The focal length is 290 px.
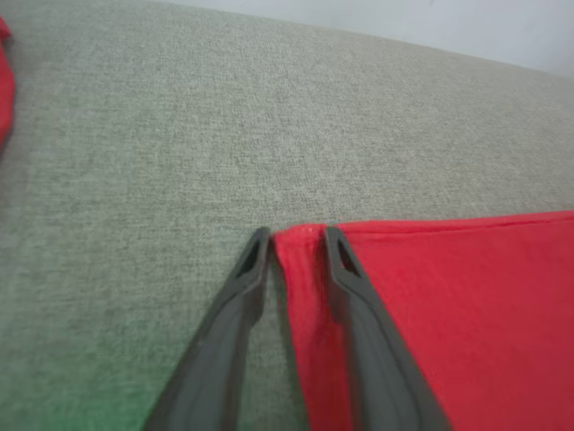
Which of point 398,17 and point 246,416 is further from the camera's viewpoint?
point 398,17

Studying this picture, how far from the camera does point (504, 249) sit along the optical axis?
0.11m

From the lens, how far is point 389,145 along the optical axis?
13.8cm

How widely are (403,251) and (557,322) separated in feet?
0.20

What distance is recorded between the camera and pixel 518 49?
0.43 metres

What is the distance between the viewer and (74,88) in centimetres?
11.4

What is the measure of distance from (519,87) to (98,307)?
325 millimetres

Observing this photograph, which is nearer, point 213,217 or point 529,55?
point 213,217

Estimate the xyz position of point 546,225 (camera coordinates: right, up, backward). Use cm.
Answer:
(11.7, -0.5, -12.7)

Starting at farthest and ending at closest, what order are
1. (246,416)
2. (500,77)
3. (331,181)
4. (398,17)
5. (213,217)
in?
(398,17)
(500,77)
(331,181)
(213,217)
(246,416)

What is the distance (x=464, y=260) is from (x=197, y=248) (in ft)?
0.31

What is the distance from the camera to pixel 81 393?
0.07 m

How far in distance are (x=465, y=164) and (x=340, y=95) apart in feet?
0.24

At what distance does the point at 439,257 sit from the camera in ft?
0.35

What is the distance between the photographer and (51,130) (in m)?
0.10

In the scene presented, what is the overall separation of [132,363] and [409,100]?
0.18 meters

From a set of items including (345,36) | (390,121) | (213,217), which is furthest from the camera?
(345,36)

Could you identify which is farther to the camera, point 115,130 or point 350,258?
point 115,130

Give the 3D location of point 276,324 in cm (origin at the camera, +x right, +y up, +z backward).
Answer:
(-0.3, -3.2, -8.6)

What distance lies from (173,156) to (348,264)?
2.85 inches

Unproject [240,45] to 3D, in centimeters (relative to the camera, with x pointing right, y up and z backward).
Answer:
(-2.6, 9.5, -16.0)

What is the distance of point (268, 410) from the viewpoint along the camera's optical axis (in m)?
0.07

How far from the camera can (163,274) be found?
0.09 meters
